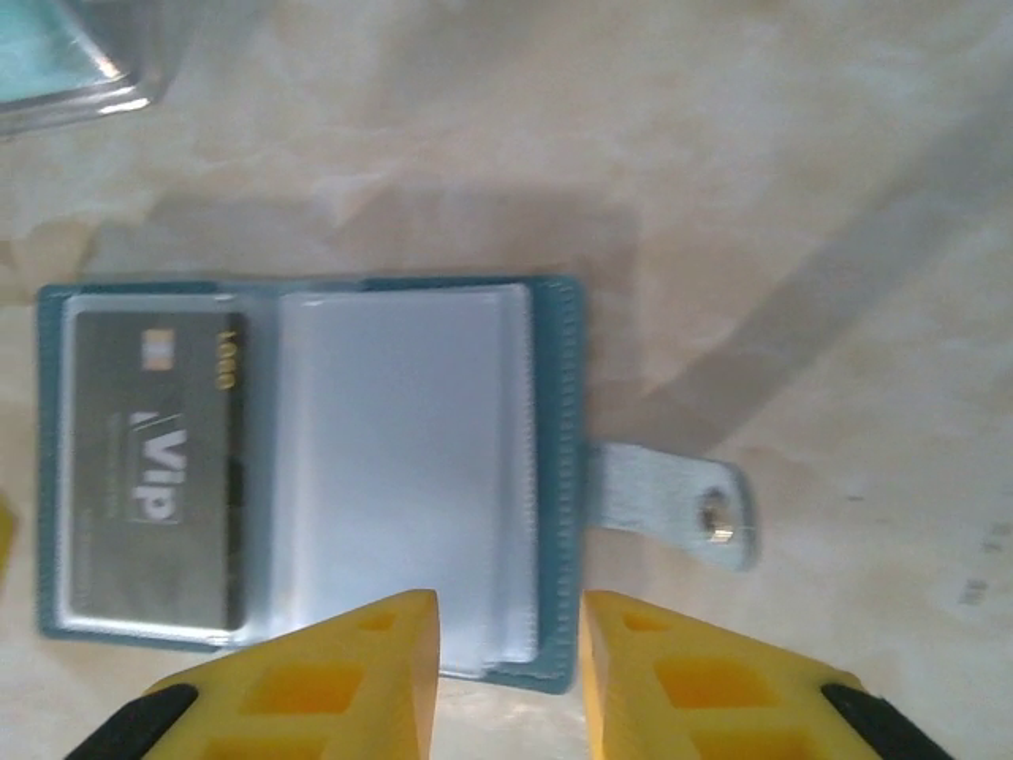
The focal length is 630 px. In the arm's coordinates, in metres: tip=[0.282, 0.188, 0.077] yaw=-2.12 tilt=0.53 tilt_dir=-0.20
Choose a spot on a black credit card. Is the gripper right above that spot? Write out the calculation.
Black credit card: pixel (152, 502)
Where the gripper would land: (557, 541)
Gap right in the image ~ -0.111 m
Gap up in the image ~ 0.007 m
Image right, in the arm's axes = (cos(yaw), sin(yaw)) = (cos(-2.12), sin(-2.12)) = (-0.522, -0.853)
Image up, in the arm's axes = (-sin(yaw), cos(yaw)) = (0.853, -0.522)
Move = gap right * image right + gap up * image up = -0.111 * (-0.522, -0.853) + 0.007 * (0.853, -0.522) = (0.064, 0.091) m
New position = tip + move = (0.282, 0.188) + (0.064, 0.091) = (0.346, 0.279) m
Distance to move = sqrt(0.064**2 + 0.091**2) = 0.111 m
Lined up (within 0.02 m)? 0.111 >= 0.02, so no
